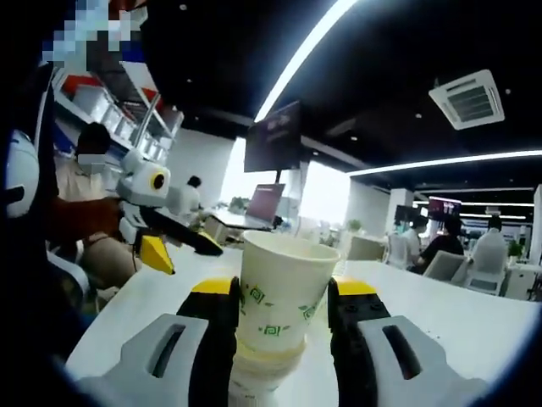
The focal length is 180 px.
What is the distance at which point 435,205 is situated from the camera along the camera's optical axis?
2.113m

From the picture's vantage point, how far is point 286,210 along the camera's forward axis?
208.72 inches

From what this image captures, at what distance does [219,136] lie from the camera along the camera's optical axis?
4.698 m

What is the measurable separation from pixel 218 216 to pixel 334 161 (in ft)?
17.811

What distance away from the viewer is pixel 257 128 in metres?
1.129

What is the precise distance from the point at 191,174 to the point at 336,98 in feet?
13.085

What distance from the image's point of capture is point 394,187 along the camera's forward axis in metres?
6.394

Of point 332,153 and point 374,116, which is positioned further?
point 332,153

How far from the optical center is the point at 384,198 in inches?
258.69

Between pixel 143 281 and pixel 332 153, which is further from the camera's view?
pixel 332 153

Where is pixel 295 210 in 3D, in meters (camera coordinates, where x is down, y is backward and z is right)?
(0.399, -5.392, 0.434)

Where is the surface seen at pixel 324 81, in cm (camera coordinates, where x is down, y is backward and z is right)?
(-175.7, -226.5, 65.6)

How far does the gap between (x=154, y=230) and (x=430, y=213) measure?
10.735 ft

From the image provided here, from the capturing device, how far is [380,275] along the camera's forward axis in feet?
2.337

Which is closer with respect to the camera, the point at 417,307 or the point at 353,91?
the point at 417,307

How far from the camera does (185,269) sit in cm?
40.1

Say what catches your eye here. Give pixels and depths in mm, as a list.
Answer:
- white paper cup (279, 292): 93 mm

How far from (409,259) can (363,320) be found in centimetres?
242.7
